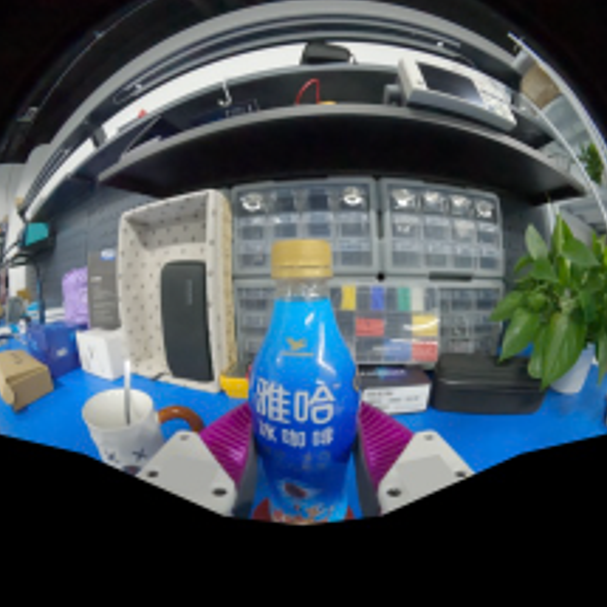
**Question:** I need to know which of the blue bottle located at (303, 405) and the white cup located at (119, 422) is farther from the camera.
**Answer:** white cup

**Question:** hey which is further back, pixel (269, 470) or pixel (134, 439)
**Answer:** pixel (134, 439)

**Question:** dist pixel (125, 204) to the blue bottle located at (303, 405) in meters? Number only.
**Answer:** 0.961

